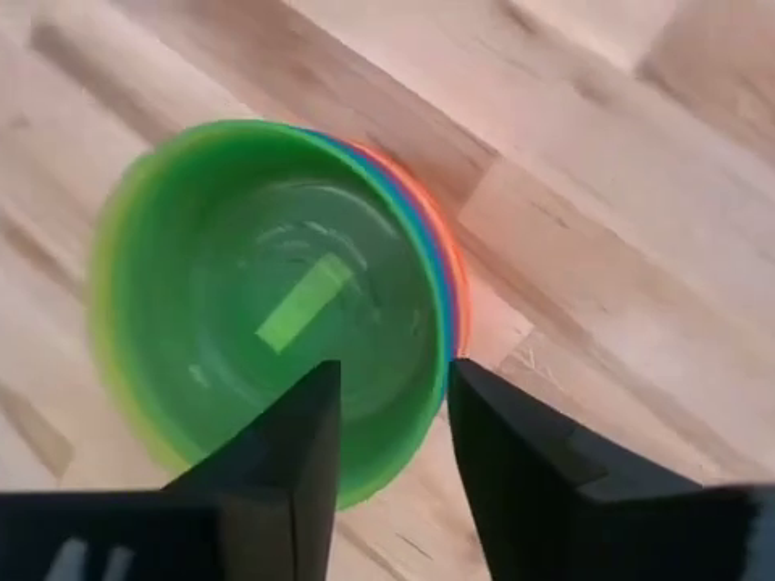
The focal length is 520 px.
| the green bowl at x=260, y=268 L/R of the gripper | Left. |
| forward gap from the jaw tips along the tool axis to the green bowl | 90 millimeters. |
